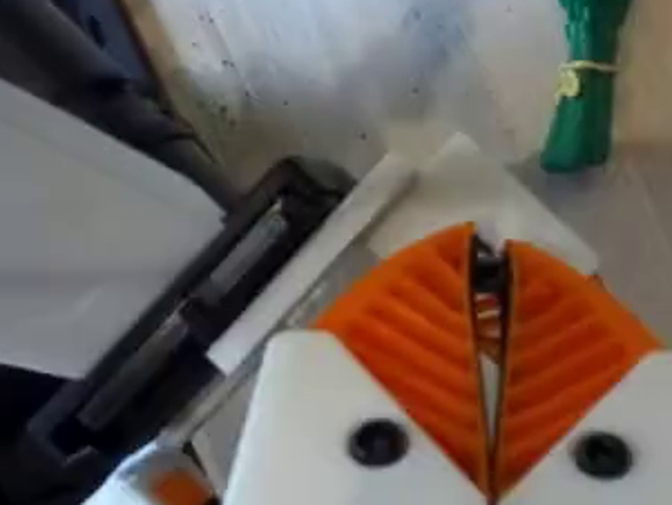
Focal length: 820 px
1. How far from the camera would you say the vegetable at 592,54 is?
34.1 cm
2. Say the depth of the spot at pixel 233,369.
21.4 cm
3. Which is closer: the spot at pixel 563,117, the spot at pixel 61,329?
The spot at pixel 61,329
4. Taking the spot at pixel 123,186 as the closer one, how much farther is the spot at pixel 181,12?
22.6 cm
5. Not the pixel distance, the real one: how far is the spot at pixel 61,329 from the vegetable at 592,54?
24.3 cm
